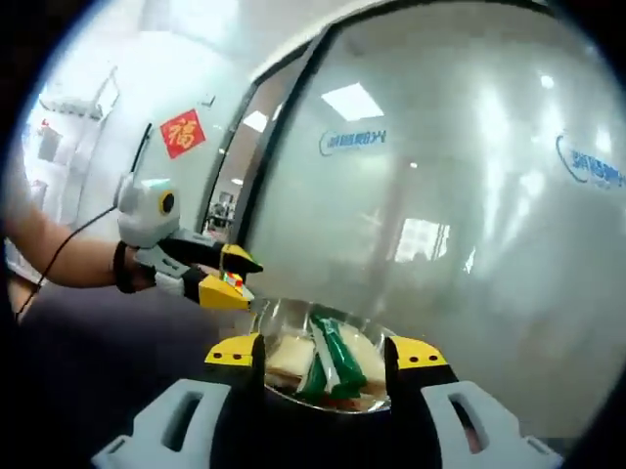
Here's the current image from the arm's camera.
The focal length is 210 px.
Query: What is the distance between the camera and point [474, 121]?
(1) 29.1 centimeters
(2) 14.1 centimeters
Result: (1) 29.1 centimeters
Query: Give me the difference in range between point [232, 184] and point [420, 297], the first being farther.
(1) 523.2 centimeters
(2) 249.6 centimeters
(3) 119.1 centimeters
(4) 1096.4 centimeters
Result: (3) 119.1 centimeters
Query: Is point [478, 237] farther from the camera than point [175, 116], or is it the other way around?
(1) point [478, 237]
(2) point [175, 116]
Result: (2) point [175, 116]
Query: Could you estimate how far point [313, 185] is from the camera?
(1) 59.5 centimeters
(2) 116.4 centimeters
Result: (1) 59.5 centimeters
Query: Give me the range from the camera to point [327, 234].
(1) 52.3 centimeters
(2) 77.4 centimeters
Result: (1) 52.3 centimeters
Query: How far from point [313, 185] is point [327, 234]?
(1) 8.3 centimeters
(2) 17.0 centimeters
(3) 4.1 centimeters
Result: (2) 17.0 centimeters
